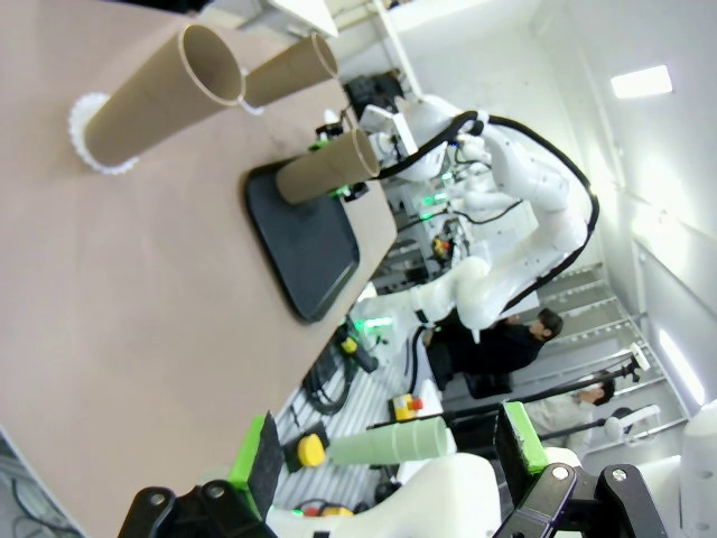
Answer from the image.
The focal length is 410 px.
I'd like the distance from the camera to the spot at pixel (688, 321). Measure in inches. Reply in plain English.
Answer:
The spot at pixel (688, 321) appears at a camera distance of 106.7 in.
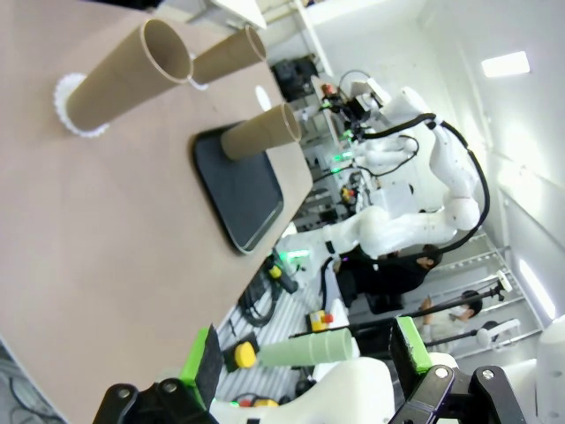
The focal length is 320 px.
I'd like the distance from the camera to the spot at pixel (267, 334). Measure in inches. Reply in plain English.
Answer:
The spot at pixel (267, 334) appears at a camera distance of 36.7 in.
